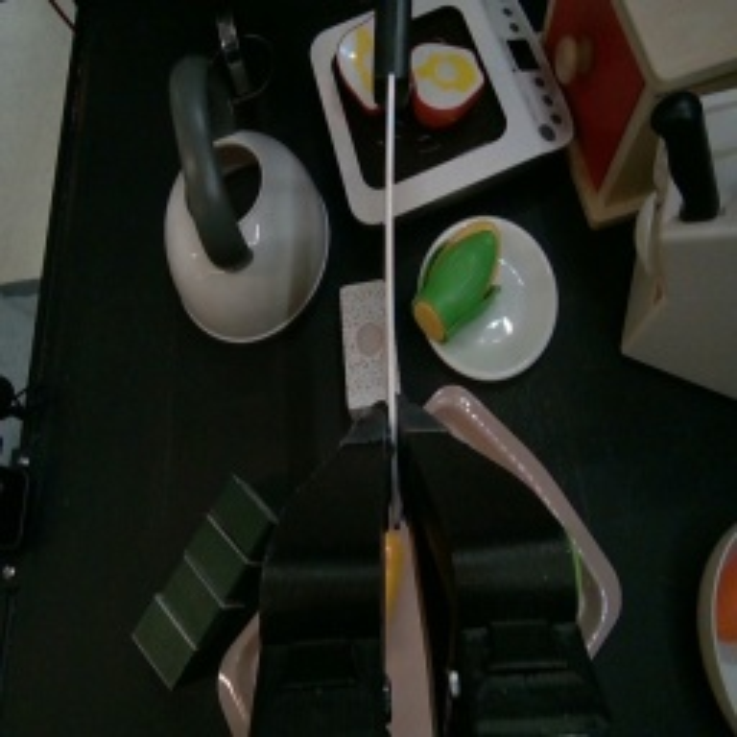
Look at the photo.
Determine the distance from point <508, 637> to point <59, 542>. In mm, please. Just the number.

408

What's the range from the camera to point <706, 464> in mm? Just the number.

323

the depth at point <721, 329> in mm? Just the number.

285

